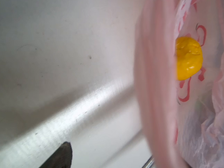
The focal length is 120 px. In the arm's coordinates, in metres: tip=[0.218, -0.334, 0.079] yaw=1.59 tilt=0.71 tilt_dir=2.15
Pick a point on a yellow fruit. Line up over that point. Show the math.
Yellow fruit: at (187, 58)
Spot straight below the gripper: (84, 121)
Error right in the picture ≈ 0.145 m
Error up in the picture ≈ 0.075 m
Picture right, in the arm's axes = (cos(yaw), sin(yaw)) = (cos(1.59), sin(1.59)) = (-0.019, 1.000)
Picture up, in the arm's axes = (-sin(yaw), cos(yaw)) = (-1.000, -0.019)
Move = error right × picture right + error up × picture up = 0.145 × (-0.019, 1.000) + 0.075 × (-1.000, -0.019) = (-0.078, 0.144) m
Target = tip + move = (0.218, -0.334) + (-0.078, 0.144) = (0.140, -0.190) m
Distance to move = √((-0.078)² + 0.144²) = 0.164 m
Lined up before moving (within 0.02 m)? 0.164 ≥ 0.02, so no
